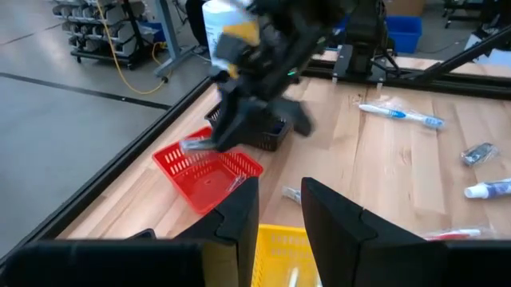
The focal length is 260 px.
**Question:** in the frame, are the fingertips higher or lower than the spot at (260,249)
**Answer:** higher

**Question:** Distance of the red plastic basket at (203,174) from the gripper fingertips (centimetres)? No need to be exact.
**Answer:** 35 centimetres

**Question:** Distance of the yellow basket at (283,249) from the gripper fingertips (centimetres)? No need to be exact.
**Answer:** 23 centimetres

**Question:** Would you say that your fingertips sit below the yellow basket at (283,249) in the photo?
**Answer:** no

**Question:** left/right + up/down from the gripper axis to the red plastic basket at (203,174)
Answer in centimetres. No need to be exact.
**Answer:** left 10 centimetres; down 14 centimetres

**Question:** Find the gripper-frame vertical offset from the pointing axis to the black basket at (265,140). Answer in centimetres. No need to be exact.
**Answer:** down 9 centimetres

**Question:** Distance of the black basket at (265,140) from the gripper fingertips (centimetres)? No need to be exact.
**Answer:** 36 centimetres

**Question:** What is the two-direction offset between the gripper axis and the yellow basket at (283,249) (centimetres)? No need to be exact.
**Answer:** right 2 centimetres; down 17 centimetres

